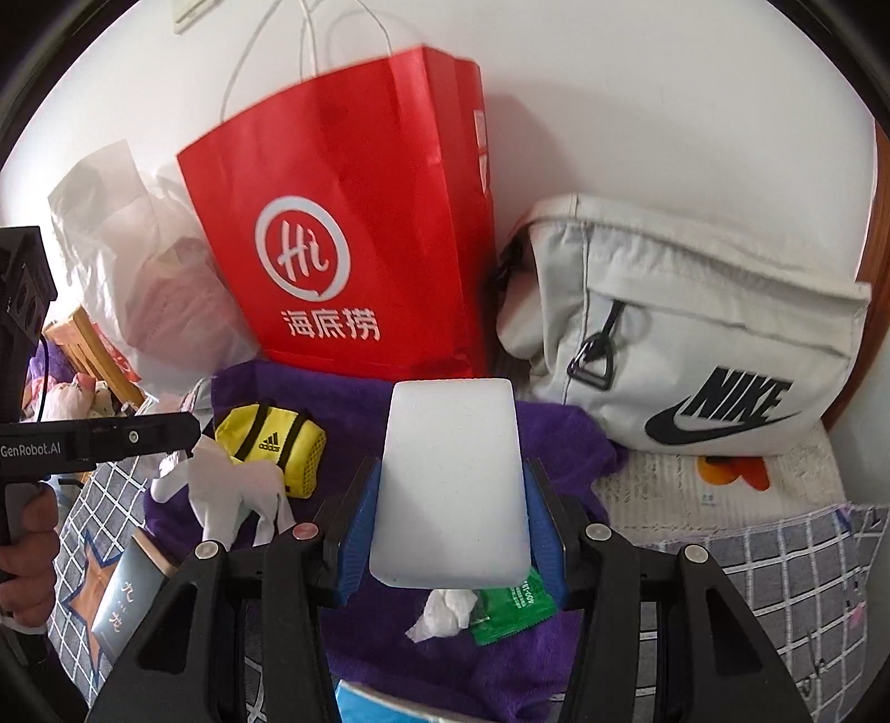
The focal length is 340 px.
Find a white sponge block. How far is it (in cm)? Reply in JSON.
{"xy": [452, 518], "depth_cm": 10.1}
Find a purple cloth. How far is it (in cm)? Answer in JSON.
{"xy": [356, 658], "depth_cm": 14.7}
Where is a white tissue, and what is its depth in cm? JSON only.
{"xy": [446, 611], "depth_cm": 15.6}
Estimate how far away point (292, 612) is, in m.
0.050
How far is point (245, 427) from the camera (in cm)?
26.9
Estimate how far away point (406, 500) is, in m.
0.107
